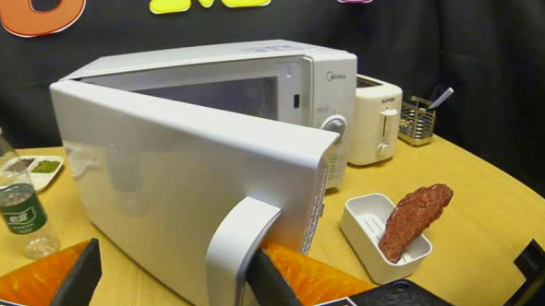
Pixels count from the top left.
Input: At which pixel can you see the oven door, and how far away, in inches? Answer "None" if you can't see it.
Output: column 180, row 184, 7 inches
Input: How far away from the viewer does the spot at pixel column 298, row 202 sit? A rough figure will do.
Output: 5 inches
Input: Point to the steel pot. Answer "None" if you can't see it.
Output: None
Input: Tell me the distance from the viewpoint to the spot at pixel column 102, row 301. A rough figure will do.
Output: 10 inches
